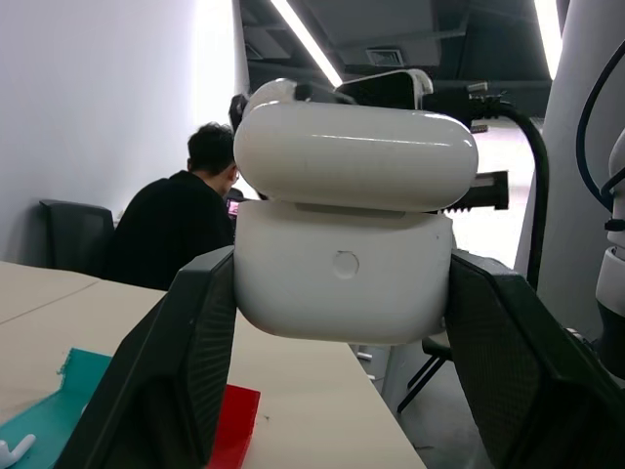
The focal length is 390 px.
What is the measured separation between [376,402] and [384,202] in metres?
0.41

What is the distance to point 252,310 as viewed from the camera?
0.09 m

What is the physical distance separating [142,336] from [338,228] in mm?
45

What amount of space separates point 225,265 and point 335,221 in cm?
2.7

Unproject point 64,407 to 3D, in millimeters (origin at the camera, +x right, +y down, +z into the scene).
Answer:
(-181, 126, 278)

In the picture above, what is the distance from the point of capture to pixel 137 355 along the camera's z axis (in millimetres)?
62

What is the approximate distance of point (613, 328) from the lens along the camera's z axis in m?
0.30

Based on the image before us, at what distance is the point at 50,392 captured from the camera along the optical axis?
11.99 inches

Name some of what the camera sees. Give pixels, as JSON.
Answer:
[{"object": "person", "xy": [177, 230]}]

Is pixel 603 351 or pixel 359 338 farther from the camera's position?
pixel 603 351

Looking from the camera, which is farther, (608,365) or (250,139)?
(608,365)

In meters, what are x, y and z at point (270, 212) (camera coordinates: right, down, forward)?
(-0.009, -0.005, 0.088)

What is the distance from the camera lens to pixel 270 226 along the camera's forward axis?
0.09 meters

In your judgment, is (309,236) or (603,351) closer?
(309,236)

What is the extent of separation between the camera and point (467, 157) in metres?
0.08

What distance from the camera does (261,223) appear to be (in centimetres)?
8.8

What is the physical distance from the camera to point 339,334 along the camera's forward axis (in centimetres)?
8.8
